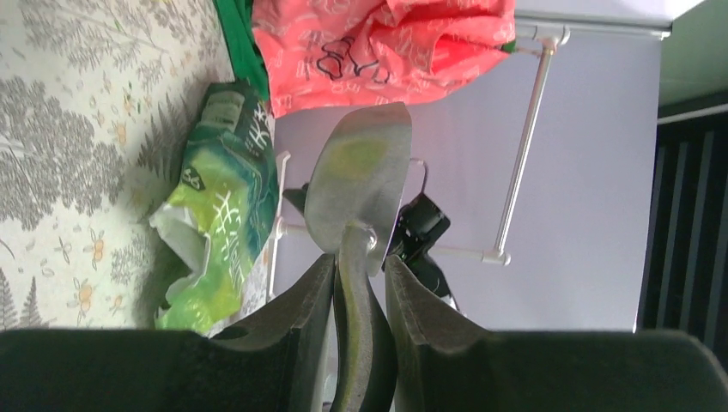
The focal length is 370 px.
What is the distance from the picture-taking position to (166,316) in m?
0.352

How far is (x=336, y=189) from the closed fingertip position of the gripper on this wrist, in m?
0.030

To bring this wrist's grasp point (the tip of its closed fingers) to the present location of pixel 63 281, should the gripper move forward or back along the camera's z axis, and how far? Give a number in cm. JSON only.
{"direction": "forward", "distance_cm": 10.5}

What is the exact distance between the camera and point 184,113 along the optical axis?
0.412 meters

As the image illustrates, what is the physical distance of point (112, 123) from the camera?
0.962ft

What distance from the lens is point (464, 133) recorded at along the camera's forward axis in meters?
0.916

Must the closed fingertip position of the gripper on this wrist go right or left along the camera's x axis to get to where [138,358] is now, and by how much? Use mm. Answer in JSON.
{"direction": "left", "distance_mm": 17}

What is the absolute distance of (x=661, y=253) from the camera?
2117 mm

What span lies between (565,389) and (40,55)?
0.311m

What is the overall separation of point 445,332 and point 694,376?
0.043 m

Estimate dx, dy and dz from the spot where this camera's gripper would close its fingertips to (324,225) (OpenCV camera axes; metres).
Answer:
(-0.015, -0.012, 0.008)

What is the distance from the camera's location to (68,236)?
0.840 feet

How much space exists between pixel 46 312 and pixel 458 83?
0.771 m

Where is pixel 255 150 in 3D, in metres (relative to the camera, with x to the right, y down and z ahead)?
(-0.132, -0.071, 0.440)

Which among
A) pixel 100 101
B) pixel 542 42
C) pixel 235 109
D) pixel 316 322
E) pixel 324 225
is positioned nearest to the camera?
pixel 316 322

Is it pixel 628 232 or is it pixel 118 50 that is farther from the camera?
pixel 628 232

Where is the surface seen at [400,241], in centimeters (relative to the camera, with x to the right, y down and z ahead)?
(5.4, 4.9, 57.9)

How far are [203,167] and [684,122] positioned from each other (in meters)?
2.242

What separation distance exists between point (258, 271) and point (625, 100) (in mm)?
971

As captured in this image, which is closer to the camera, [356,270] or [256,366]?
[256,366]

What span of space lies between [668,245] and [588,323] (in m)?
1.616

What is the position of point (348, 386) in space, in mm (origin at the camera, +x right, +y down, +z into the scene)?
(-5, 45, 94)

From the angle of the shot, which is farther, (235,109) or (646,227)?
(646,227)

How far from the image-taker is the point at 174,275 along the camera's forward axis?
414 mm

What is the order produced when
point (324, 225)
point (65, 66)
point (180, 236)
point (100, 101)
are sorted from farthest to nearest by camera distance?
point (180, 236) → point (100, 101) → point (65, 66) → point (324, 225)

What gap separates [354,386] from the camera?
0.093 metres

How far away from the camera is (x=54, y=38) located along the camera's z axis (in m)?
0.234
